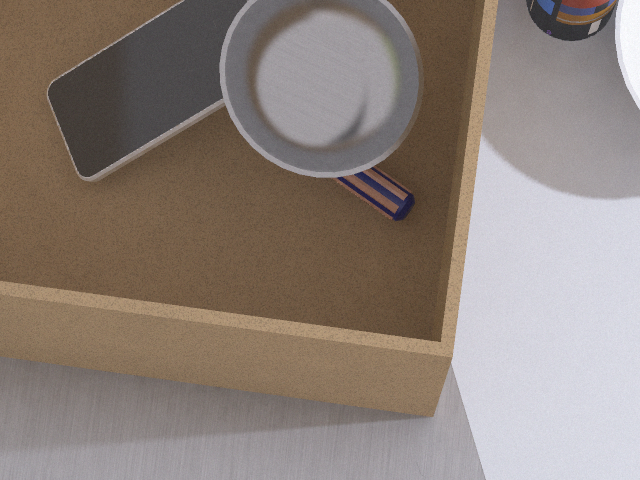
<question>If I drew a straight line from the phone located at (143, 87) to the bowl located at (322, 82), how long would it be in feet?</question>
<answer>~0.4 ft</answer>
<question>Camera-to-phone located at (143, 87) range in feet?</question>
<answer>~4.0 ft</answer>
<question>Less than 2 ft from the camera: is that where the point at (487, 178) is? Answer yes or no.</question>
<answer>no</answer>
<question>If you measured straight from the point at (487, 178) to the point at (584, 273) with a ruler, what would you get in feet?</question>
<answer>~0.3 ft</answer>
